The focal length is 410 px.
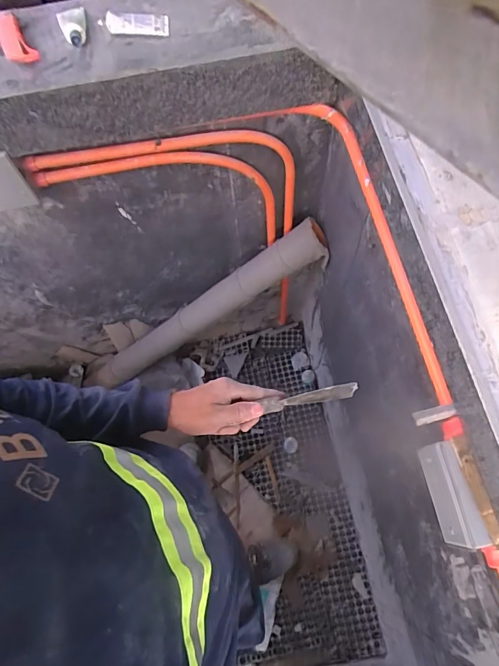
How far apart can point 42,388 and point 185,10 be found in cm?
66.5

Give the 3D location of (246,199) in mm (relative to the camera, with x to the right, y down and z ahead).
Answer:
(-7, -328, 1045)

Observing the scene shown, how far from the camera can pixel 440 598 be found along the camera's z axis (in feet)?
2.306

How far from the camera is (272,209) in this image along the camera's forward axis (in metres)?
1.055

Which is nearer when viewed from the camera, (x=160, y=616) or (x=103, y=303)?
(x=160, y=616)

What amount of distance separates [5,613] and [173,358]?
4.920 ft

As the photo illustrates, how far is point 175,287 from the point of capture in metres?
1.315

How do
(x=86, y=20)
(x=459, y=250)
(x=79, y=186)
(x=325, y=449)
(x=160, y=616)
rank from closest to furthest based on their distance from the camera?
1. (x=160, y=616)
2. (x=459, y=250)
3. (x=86, y=20)
4. (x=79, y=186)
5. (x=325, y=449)

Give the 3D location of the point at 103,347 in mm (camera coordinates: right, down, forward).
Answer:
(-565, 61, 1588)

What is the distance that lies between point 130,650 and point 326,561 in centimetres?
131.7

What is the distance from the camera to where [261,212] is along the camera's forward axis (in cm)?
108.8

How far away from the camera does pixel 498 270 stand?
20.30 inches

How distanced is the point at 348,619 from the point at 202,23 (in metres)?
1.592

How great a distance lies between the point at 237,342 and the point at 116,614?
1517mm

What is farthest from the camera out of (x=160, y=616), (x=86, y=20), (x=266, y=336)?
(x=266, y=336)

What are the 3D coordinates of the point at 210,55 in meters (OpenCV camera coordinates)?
(-0.063, -0.450, 0.705)

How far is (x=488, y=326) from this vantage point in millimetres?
485

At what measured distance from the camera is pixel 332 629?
4.148 feet

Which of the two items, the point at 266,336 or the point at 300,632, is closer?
the point at 300,632

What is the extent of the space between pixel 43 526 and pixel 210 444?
1.330 meters

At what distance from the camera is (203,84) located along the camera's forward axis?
70.3cm

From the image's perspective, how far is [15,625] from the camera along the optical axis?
17.9 centimetres
